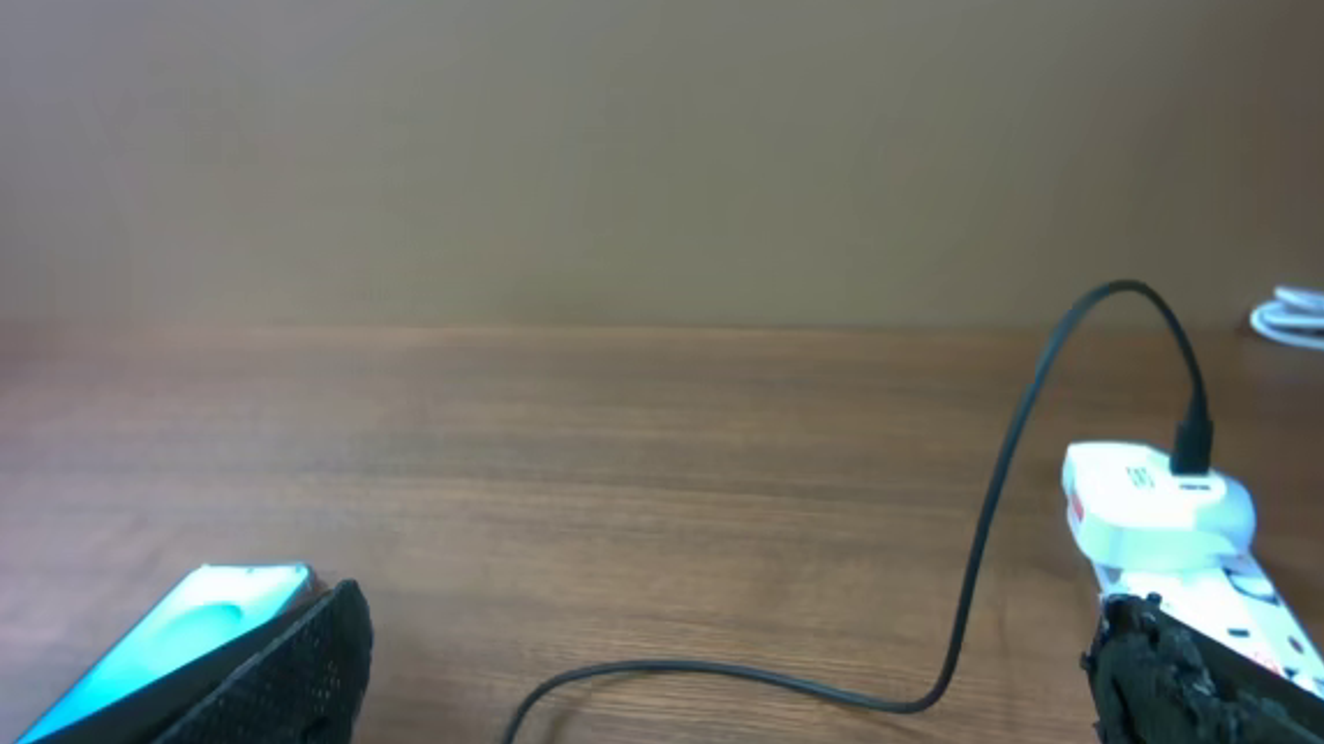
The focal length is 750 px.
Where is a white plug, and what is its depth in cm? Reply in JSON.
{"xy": [1158, 521], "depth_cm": 31.6}
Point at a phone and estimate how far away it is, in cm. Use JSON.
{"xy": [222, 599], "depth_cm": 36.2}
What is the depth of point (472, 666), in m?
0.33
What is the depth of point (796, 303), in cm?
64.0
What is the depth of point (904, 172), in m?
0.58
